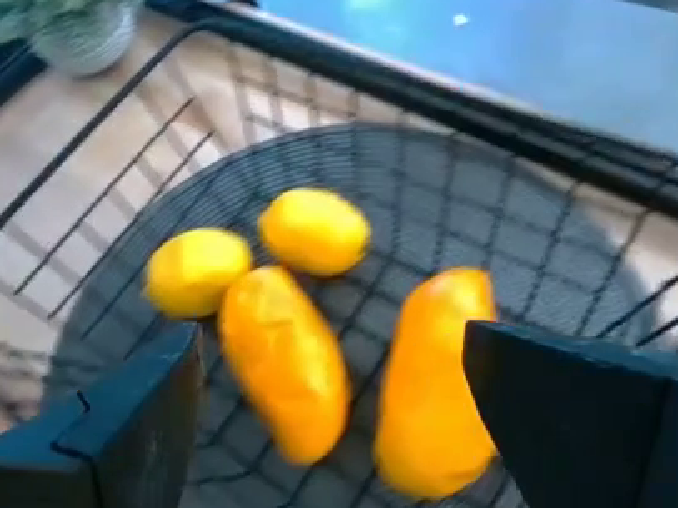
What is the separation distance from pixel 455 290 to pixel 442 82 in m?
0.19

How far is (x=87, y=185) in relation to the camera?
0.43 metres

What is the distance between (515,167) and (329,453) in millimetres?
223

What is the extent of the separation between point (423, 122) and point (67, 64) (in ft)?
1.04

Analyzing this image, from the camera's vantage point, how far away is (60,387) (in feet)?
1.12

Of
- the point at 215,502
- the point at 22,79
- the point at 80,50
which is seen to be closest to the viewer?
the point at 215,502

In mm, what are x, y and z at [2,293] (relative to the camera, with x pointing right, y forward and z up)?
(-258, 388, -31)

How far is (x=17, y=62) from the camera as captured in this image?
20.05 inches

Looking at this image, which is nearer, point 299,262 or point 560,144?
point 299,262

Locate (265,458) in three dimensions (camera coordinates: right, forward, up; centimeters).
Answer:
(-4.2, 30.2, -11.6)

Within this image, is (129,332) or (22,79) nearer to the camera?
(129,332)

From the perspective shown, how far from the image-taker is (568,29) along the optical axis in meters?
1.62

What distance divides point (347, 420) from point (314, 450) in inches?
1.65

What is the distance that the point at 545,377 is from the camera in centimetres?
8.1

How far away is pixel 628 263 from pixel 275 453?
0.760ft

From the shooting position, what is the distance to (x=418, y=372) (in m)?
0.26

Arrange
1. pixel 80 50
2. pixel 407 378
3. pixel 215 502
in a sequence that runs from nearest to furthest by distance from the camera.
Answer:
pixel 407 378
pixel 215 502
pixel 80 50

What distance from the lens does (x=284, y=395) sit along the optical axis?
269 millimetres

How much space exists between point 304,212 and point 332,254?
3.0cm

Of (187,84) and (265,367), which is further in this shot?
(187,84)

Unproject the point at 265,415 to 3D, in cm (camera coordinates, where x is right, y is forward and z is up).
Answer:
(-3.8, 27.4, -8.3)

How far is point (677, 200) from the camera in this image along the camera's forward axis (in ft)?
1.09

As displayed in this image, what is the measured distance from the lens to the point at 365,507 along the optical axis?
0.927ft
